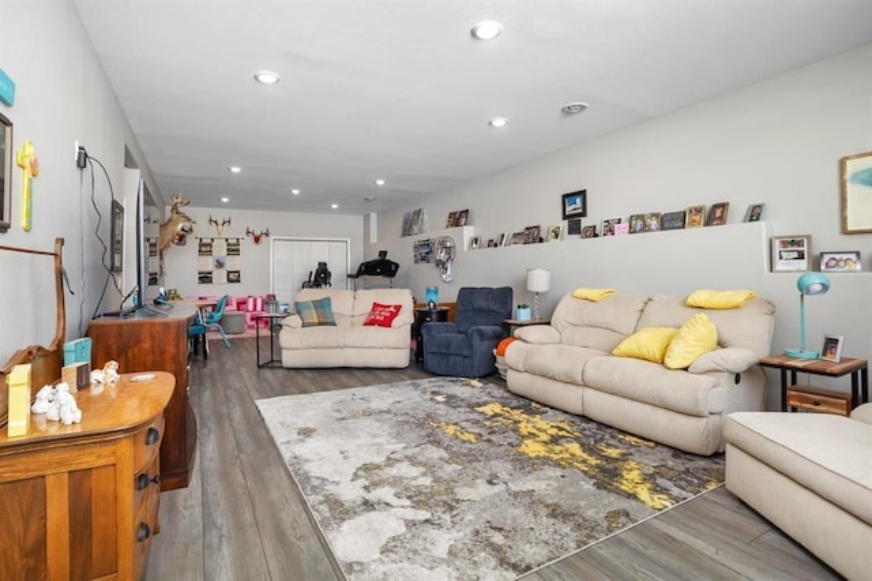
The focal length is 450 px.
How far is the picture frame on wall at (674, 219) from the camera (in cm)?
396.1
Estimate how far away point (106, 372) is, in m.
1.769
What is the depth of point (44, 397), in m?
1.331
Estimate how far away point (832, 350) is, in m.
2.674
